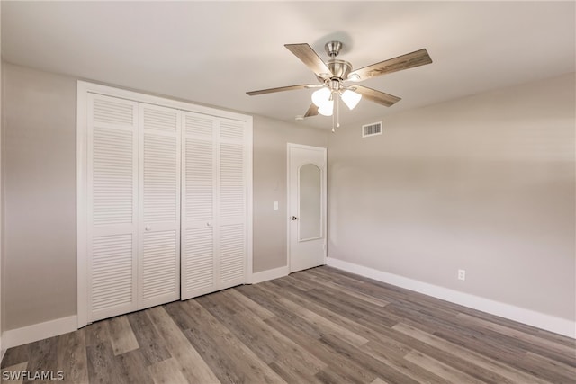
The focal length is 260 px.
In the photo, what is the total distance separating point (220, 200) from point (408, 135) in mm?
2795

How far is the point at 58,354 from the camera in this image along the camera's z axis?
2223mm

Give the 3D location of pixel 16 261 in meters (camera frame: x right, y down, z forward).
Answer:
(-2.45, 0.62, 2.37)

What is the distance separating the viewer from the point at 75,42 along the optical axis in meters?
2.04

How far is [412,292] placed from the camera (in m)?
3.57

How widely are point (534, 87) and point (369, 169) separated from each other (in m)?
2.07

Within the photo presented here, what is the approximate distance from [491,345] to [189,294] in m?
3.25

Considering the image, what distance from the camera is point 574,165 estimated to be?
2.51 metres

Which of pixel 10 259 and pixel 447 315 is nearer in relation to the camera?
pixel 10 259

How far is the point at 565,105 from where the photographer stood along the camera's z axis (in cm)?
257

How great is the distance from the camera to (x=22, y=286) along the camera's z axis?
2.39 m

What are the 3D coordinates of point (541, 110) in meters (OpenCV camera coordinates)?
(2.59, -0.84, 2.69)

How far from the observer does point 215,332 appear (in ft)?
8.49

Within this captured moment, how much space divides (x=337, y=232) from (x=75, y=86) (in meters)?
4.07

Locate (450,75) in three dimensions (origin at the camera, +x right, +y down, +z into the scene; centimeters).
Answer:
(160, -115, 258)

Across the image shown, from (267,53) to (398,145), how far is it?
247 centimetres

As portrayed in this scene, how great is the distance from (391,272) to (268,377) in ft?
8.41

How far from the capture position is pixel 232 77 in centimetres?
267

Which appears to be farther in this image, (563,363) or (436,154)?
(436,154)

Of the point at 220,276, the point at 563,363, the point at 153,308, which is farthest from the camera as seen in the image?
the point at 220,276

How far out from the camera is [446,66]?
95.4 inches

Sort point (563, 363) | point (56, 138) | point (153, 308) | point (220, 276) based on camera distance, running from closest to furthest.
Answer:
point (563, 363)
point (56, 138)
point (153, 308)
point (220, 276)
